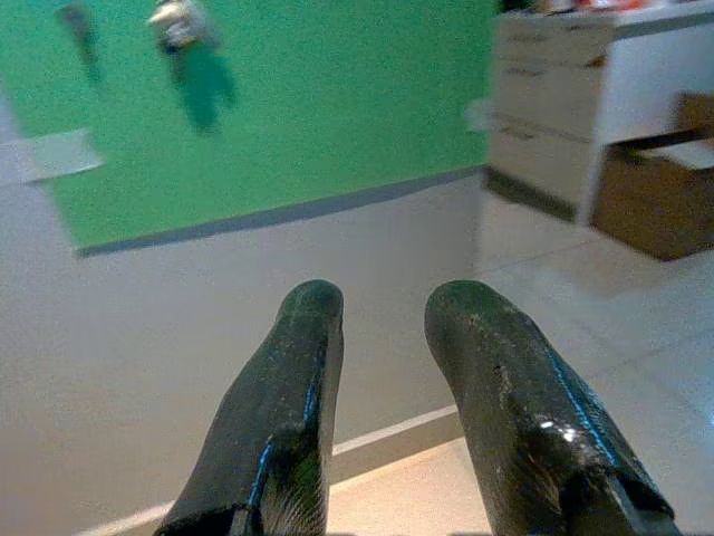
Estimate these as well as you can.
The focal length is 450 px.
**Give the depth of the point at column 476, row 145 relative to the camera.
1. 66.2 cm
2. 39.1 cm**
1.

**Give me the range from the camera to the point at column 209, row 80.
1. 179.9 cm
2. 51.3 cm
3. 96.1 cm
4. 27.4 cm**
2.

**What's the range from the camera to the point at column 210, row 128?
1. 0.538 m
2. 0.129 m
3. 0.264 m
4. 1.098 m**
1.

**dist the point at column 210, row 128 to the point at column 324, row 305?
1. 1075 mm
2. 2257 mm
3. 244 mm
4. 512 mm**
4.

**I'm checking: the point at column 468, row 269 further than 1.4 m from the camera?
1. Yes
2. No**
2.

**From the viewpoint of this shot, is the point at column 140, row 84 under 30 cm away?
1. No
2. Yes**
1.

